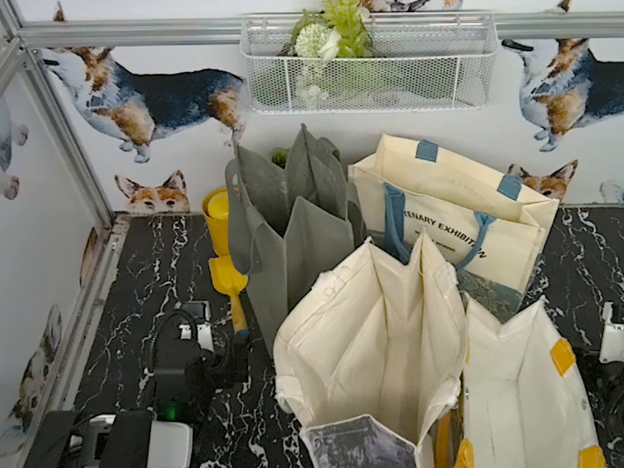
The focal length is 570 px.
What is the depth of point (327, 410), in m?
0.854
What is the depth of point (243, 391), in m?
0.975
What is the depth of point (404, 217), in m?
1.008
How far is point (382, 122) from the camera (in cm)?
112.1
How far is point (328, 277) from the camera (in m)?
0.795
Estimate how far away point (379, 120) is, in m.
1.118
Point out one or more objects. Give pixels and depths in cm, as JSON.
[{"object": "cream canvas bag with print", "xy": [371, 351], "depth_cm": 93.1}, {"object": "grey-green canvas bag", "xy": [294, 212], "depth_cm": 85.2}, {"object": "yellow plastic toy shovel", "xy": [230, 278], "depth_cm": 112.3}, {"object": "white bag with yellow handles", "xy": [524, 450], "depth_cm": 89.3}, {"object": "cream bag with blue handles", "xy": [491, 224], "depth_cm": 90.4}]
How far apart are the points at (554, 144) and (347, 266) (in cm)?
60.8
